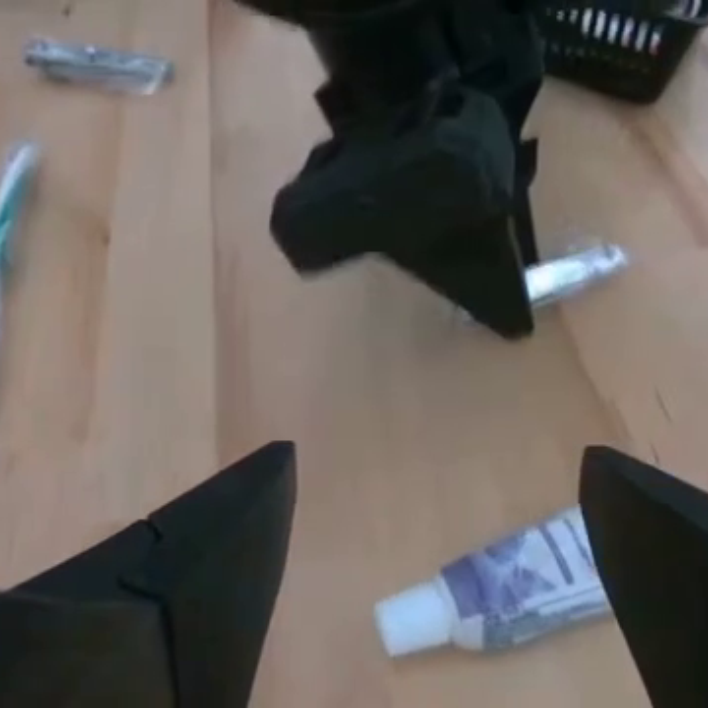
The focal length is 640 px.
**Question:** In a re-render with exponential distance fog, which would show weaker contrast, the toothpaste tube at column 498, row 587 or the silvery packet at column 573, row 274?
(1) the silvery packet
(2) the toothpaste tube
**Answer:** 1

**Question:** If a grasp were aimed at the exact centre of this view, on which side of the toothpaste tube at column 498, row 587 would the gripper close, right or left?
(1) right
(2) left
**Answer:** 2

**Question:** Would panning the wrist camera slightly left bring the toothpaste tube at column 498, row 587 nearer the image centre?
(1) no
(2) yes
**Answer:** 1

